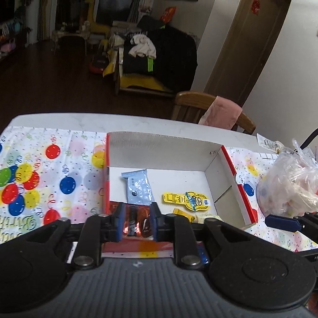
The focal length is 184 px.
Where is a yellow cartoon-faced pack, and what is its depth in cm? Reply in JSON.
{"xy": [186, 201], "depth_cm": 41.0}
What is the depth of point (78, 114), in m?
0.551
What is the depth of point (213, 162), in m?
0.455
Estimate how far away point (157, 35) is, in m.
1.577
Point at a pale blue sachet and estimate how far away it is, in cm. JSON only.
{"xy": [139, 187], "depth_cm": 40.1}
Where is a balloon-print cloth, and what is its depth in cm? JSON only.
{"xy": [24, 186], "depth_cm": 35.7}
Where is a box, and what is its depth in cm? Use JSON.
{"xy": [156, 153], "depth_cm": 42.4}
